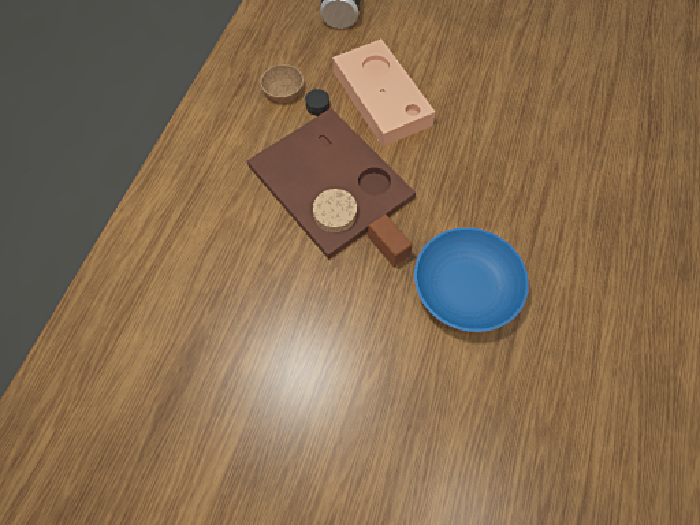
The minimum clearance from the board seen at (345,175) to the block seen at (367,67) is 0.018m.
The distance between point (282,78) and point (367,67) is 0.113m.
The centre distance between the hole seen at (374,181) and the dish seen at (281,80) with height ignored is 0.189m.
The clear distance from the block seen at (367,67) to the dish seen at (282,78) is 0.045m.
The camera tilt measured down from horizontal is 65°.
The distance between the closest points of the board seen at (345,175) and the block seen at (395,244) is 0.006m.
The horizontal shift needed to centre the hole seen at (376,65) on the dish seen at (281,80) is 0.122m.
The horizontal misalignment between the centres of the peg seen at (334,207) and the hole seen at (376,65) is 0.217m.
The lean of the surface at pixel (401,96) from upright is 90°.
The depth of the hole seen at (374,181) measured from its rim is 0.012m.
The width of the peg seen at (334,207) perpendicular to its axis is 0.049m.
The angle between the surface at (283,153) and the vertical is 90°.
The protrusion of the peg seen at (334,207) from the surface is 0.013m.
